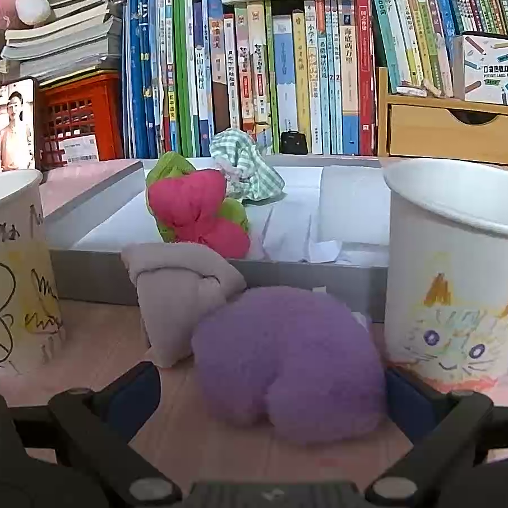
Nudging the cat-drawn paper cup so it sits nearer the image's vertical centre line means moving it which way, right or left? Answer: left
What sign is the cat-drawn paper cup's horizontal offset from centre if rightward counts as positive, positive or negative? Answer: positive
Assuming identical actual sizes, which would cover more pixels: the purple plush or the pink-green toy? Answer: the purple plush
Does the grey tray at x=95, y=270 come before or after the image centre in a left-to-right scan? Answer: before
